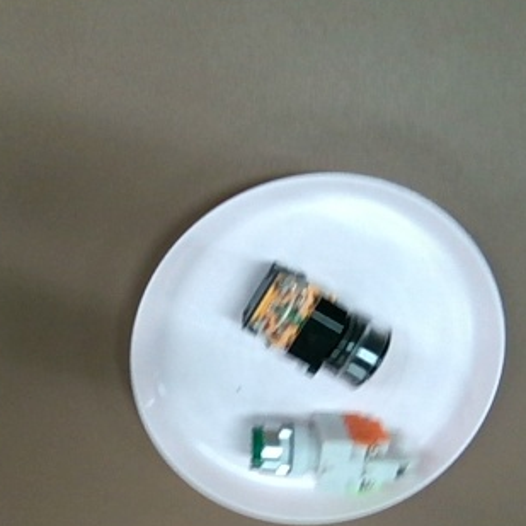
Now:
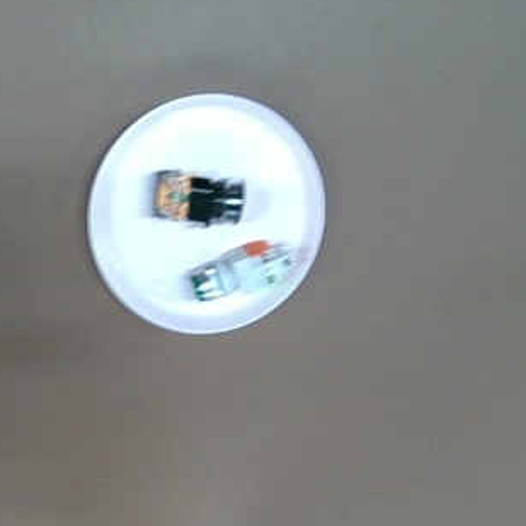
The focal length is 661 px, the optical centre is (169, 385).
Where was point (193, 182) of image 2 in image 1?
[317, 304]
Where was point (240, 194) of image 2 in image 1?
[380, 351]
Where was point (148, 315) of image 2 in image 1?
[171, 454]
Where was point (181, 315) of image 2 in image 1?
[218, 472]
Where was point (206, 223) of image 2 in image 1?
[311, 368]
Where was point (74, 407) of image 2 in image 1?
[16, 522]
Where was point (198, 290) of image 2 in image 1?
[258, 452]
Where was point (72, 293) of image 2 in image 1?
[78, 375]
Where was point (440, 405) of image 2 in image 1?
out of view
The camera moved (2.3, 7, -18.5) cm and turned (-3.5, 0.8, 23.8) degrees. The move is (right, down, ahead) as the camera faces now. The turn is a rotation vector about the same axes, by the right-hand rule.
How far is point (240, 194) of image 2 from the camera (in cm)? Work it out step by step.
Same point in image 1: (380, 351)
Lens distortion: small
Corrected for the turn = (380, 351) rotated by (3.5, -0.8, -23.8) degrees = (332, 231)
Disparity in x = 332 - 240 = 92 px
Pixels from centre = 332 - 169 = 163 px
Depth = (focal length * move right - pixels from centre * move ahead) / disparity = (661 * 2.3 - 163 * (-18.5)) / 92 = (1520.3 - (-3015.5)) / 92 = 4535.8 / 92 = 49.3 cm
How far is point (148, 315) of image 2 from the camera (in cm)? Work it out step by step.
Same point in image 1: (171, 454)
Lens distortion: small
Corrected for the turn = (171, 454) rotated by (3.5, -0.8, -23.8) degrees = (181, 410)
Disparity in y = 410 - 315 = 95 px
Pixels from centre = 410 - 385 = 25 px
Depth = (focal length * move down - pixels from centre * move ahead) / disparity = (661 * 7 - 25 * (-18.5)) / 95 = (4627 - (-462.5)) / 95 = 5089.5 / 95 = 53.6 cm
